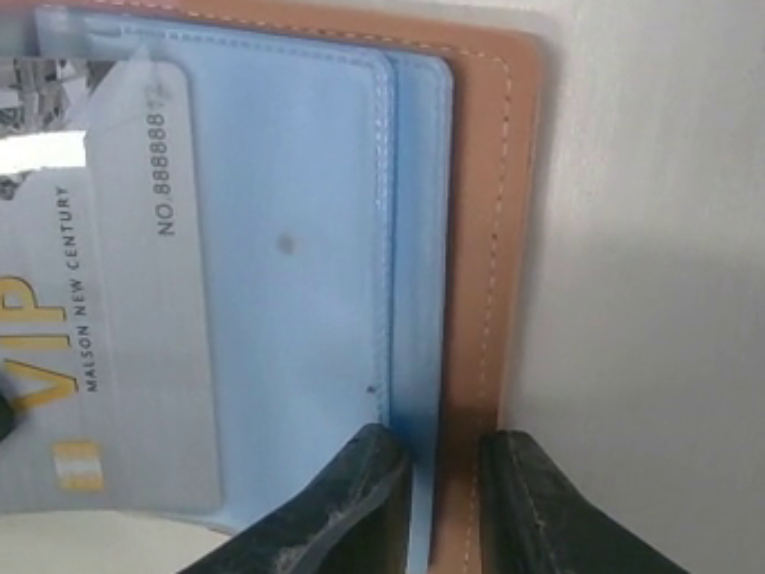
<question>Suppose I mirror this picture across its horizontal axis. Would the silver VIP card located at 25,199 then appear on the right or left?</question>
<answer>left</answer>
<question>To tow the silver VIP card located at 25,199 toward the nearer side edge of the picture, do you pull it left?</question>
<answer>yes</answer>
